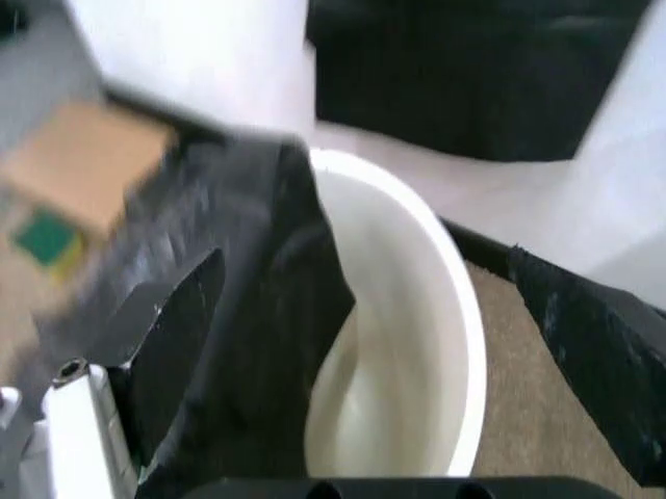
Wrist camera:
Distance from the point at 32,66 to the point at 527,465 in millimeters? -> 1230 millimetres
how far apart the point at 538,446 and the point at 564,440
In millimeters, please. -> 35 millimetres
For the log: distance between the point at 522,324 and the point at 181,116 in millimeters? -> 751 millimetres
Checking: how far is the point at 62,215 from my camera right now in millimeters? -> 594 millimetres
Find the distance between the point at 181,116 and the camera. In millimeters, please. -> 772 millimetres
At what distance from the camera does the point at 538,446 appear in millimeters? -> 411 millimetres
